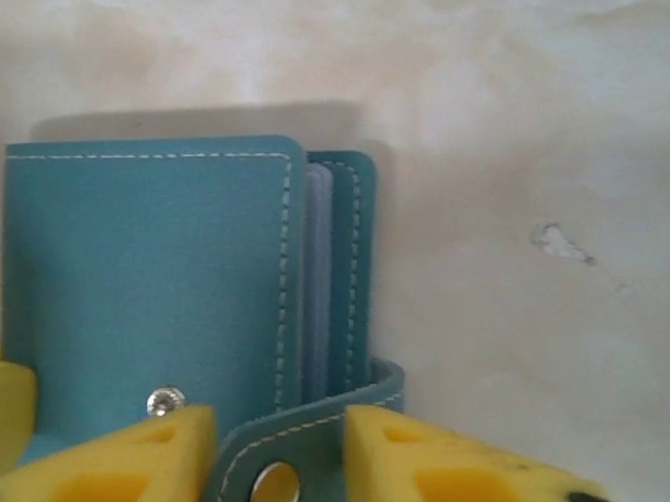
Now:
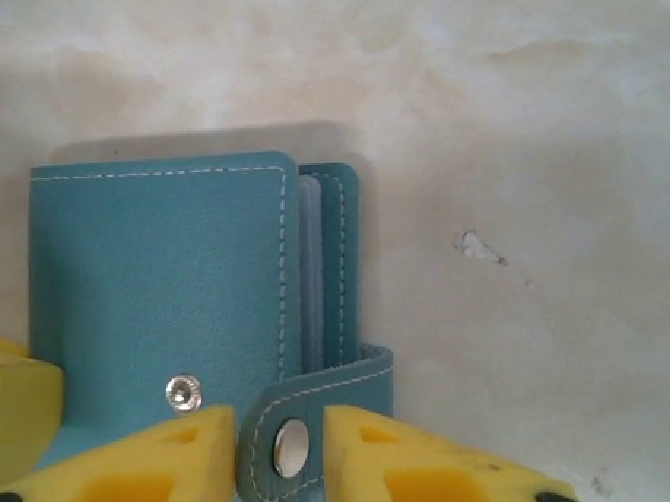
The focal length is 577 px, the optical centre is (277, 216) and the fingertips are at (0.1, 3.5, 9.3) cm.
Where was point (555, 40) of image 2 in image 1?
out of view
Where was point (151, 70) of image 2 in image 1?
[179, 30]
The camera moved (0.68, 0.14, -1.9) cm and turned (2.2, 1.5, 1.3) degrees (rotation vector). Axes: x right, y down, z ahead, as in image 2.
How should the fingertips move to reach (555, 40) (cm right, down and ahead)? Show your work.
Match in image 1: out of view, so can't triangulate
Depth by eye ≈ 13.1 cm
Right of the camera = (x − centre x) × depth ÷ focal length = (555 − 277) × 13.1 ÷ 577 = 6.3 cm
Down from the camera = (y − centre y) × depth ÷ focal length = (40 − 216) × 13.1 ÷ 577 = -4.0 cm
Offset = (right, down, depth) − fingertips = (6.3, -4.0, 13.1) − (0.1, 3.5, 9.3) = (6.2, -7.5, 3.8) cm
Would the fingertips close on that exact spot? no
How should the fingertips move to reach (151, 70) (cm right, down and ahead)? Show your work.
Match in image 1: (179, 30)
Lens distortion: small
Without the rotation = (179, 30) rotated by (-2.2, -1.5, -1.3) degrees = (161, 56)
Shift in y = 56 − 70 = -14 px
Pixels from centre = 56 − 216 = -160 px
Depth = (focal length × move down − pixels from centre × move ahead) ÷ shift = (577 × 0.14 − (-160) × (-1.9)) ÷ (-14) = (80.78 − 304) ÷ (-14) = -223.22 ÷ (-14) = 15.9 cm
Right of the camera = (x − centre x) × depth ÷ focal length = (151 − 277) × 15.9 ÷ 577 = -3.5 cm
Down from the camera = (y − centre y) × depth ÷ focal length = (70 − 216) × 15.9 ÷ 577 = -4.0 cm
Offset = (right, down, depth) − fingertips = (-3.5, -4.0, 15.9) − (0.1, 3.5, 9.3) = (-3.6, -7.5, 6.6) cm
Would the fingertips close on that exact spot? no
